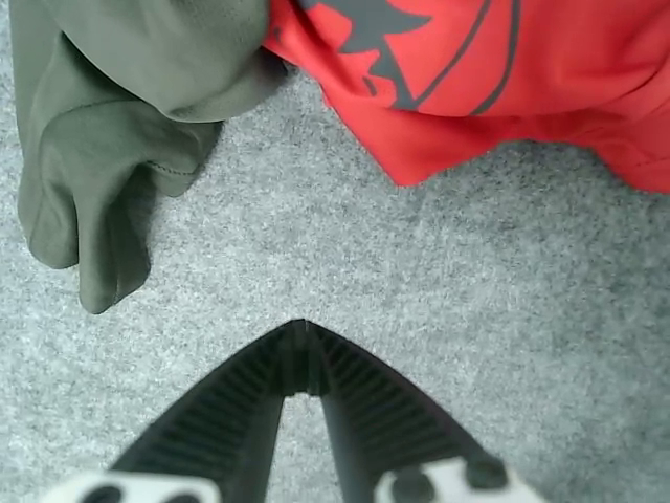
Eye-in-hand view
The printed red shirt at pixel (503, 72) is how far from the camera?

163 mm

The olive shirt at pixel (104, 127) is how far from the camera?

182 mm

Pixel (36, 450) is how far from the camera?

262 mm

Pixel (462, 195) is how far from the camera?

219 mm

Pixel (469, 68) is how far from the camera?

165 mm

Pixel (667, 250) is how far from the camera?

219 mm

